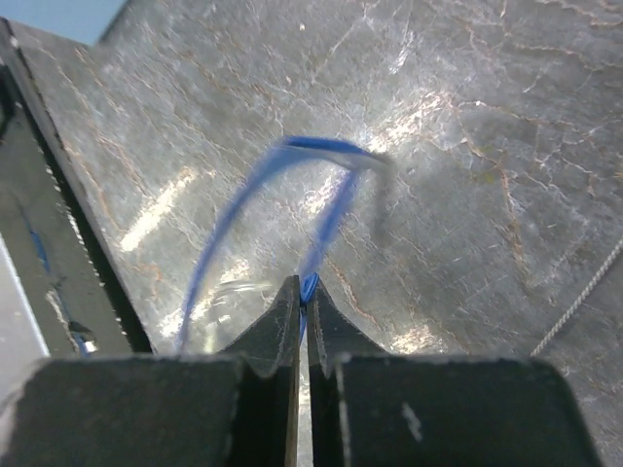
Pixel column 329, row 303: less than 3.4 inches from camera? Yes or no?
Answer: no
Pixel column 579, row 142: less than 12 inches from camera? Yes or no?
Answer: yes
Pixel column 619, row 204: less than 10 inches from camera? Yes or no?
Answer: yes
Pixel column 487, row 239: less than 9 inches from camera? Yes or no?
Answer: yes
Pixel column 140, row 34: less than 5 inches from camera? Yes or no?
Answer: no
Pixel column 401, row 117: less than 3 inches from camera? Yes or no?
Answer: no
